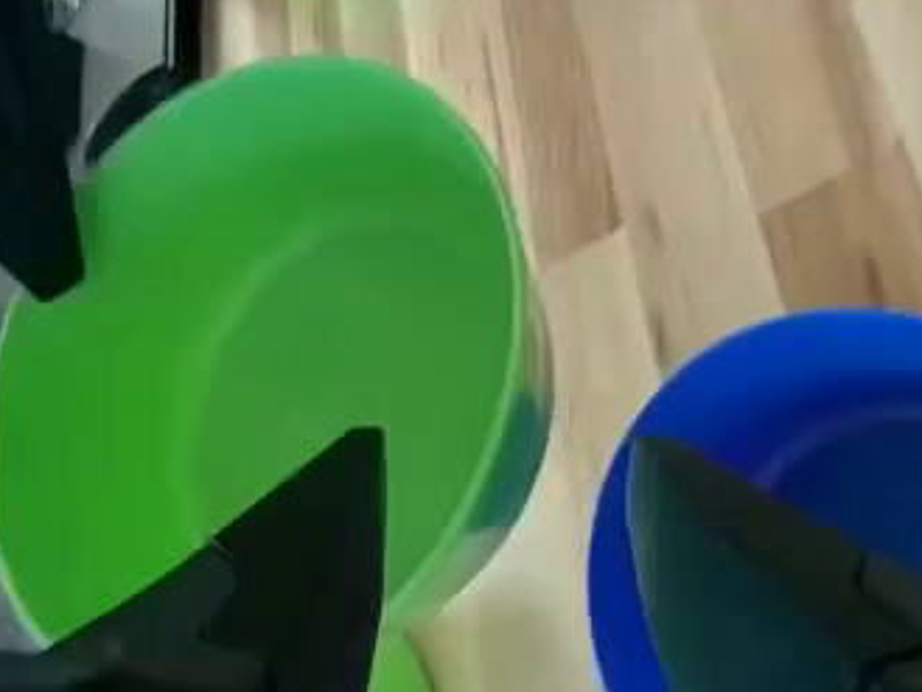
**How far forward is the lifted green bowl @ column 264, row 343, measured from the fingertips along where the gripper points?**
Approximately 9.8 centimeters.

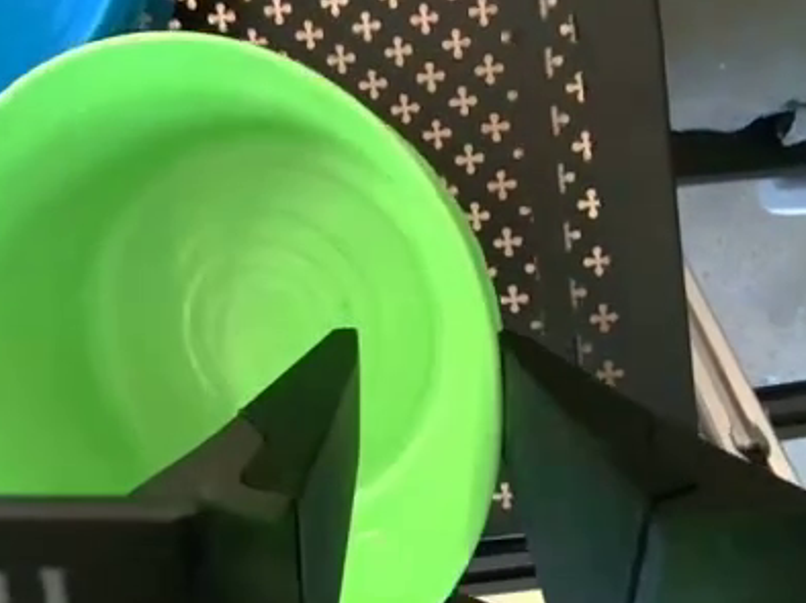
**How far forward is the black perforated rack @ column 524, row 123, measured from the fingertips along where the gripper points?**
Approximately 9.3 centimeters.

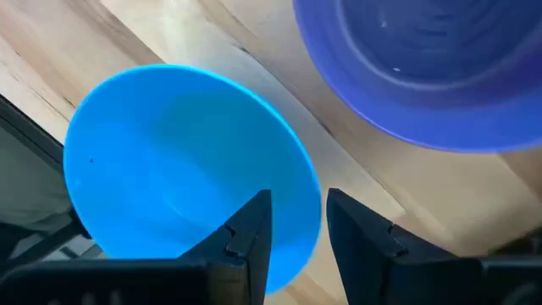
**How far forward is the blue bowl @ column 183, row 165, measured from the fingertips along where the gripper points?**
Approximately 5.2 centimeters.

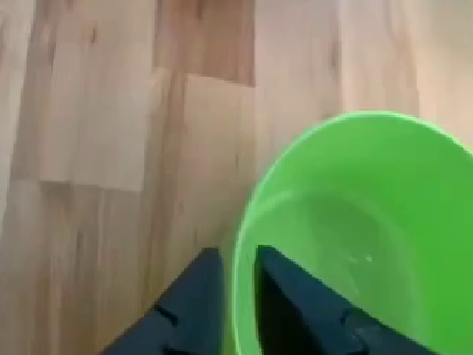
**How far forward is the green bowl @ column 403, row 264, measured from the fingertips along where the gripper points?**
Approximately 6.4 centimeters.

